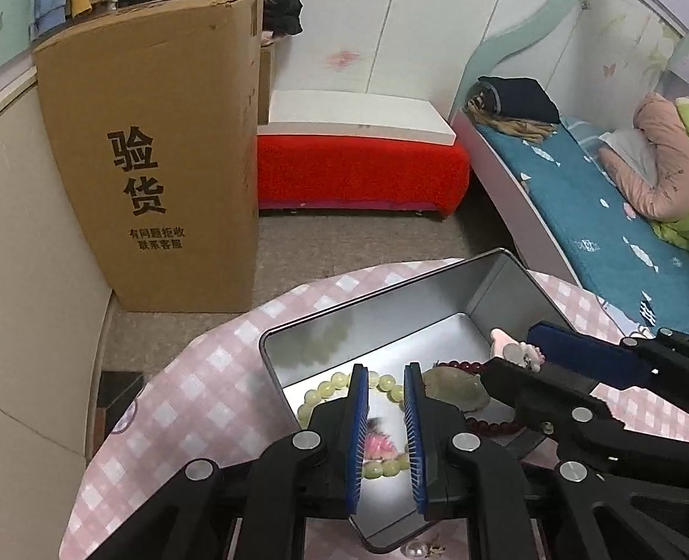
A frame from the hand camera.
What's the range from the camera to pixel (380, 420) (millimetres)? It's roughly 180 millimetres from the lens.
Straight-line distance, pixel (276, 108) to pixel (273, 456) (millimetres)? About 1195 millimetres.
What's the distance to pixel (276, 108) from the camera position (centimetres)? Pixel (276, 108) sits about 107.3 centimetres away.
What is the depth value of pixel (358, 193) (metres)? About 1.216 metres.
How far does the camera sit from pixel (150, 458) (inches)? It's roughly 6.0 inches from the lens.
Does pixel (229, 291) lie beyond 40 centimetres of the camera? Yep
